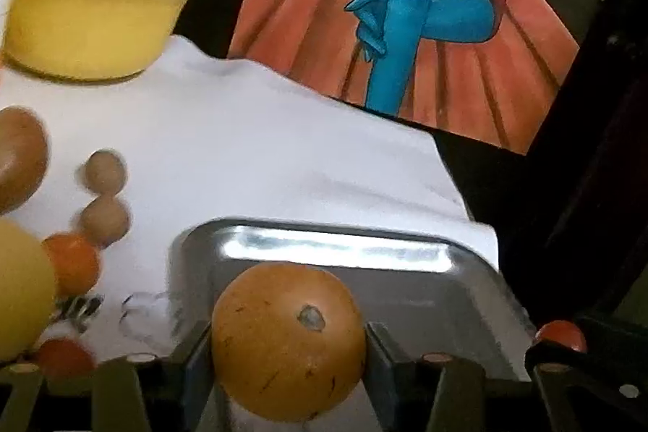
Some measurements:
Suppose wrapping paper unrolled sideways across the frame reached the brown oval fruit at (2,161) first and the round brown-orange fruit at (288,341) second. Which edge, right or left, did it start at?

Left.

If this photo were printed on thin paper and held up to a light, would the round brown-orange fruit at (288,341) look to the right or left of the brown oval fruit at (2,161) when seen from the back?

Left.

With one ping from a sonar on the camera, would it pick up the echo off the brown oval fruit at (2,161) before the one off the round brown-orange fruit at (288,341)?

No.

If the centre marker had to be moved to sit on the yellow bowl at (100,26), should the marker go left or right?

Left.

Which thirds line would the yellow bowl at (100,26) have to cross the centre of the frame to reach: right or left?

Right.

